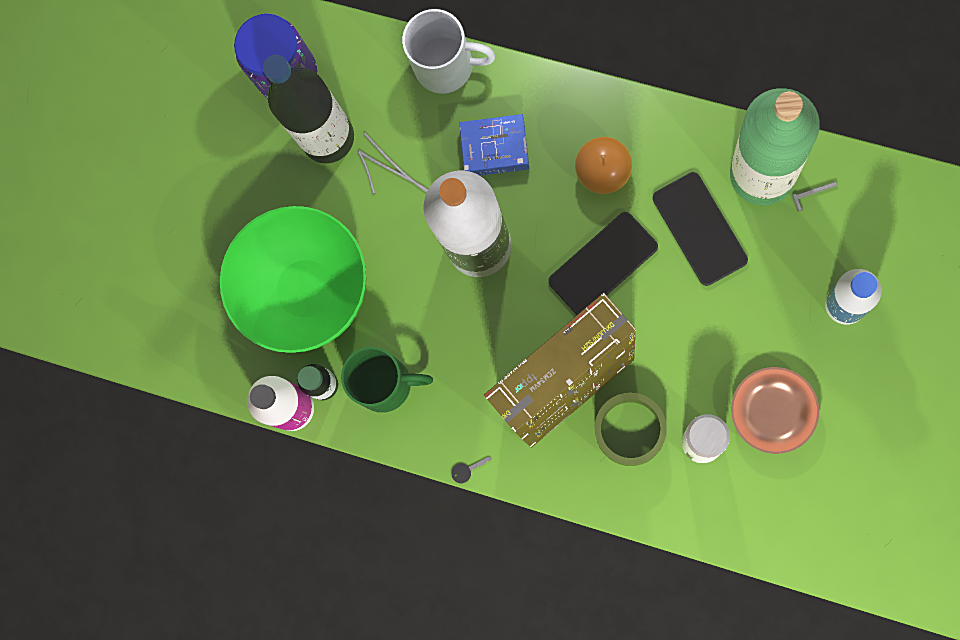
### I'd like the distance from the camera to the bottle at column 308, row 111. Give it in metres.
1.79

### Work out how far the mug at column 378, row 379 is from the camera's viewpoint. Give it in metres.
1.93

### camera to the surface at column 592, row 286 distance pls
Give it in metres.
1.92

